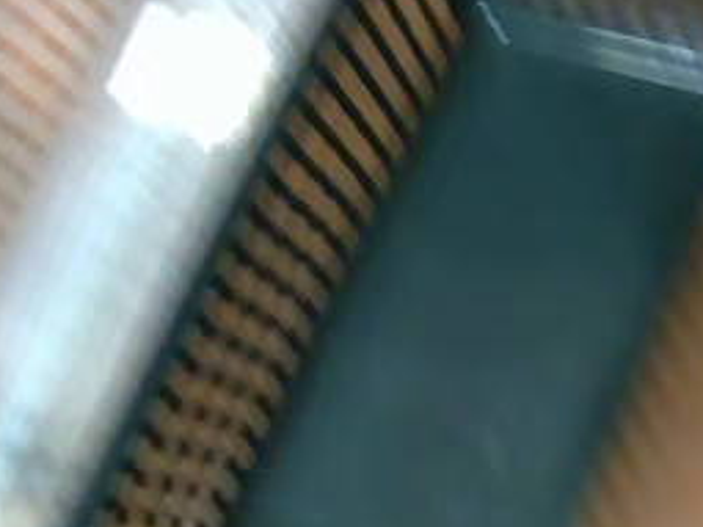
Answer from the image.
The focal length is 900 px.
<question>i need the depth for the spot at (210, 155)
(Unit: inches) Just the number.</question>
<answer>14.7</answer>
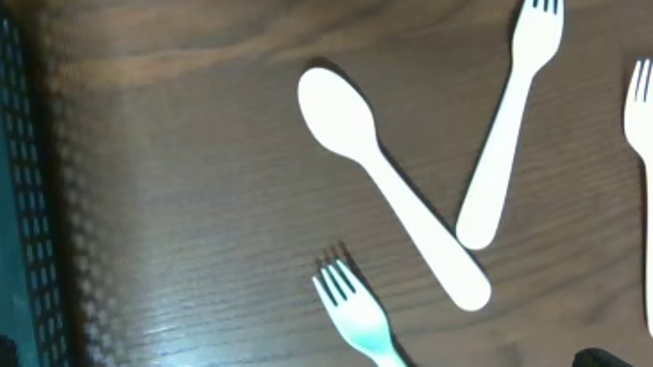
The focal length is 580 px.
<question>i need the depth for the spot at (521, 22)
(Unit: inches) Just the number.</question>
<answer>13.0</answer>
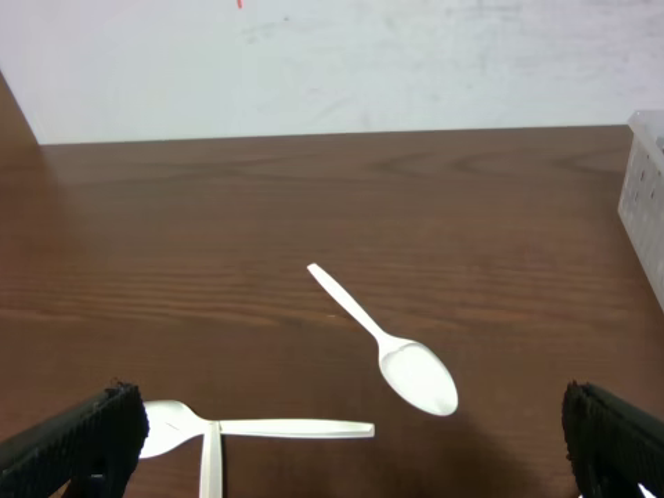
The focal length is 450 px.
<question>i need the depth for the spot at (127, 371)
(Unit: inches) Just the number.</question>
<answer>12.3</answer>
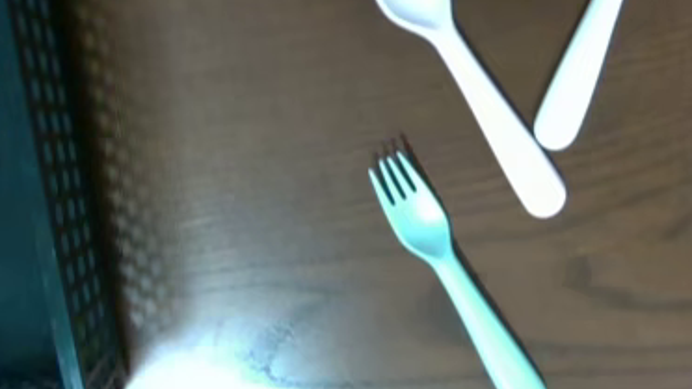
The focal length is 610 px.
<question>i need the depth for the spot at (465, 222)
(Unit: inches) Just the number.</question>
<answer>11.9</answer>
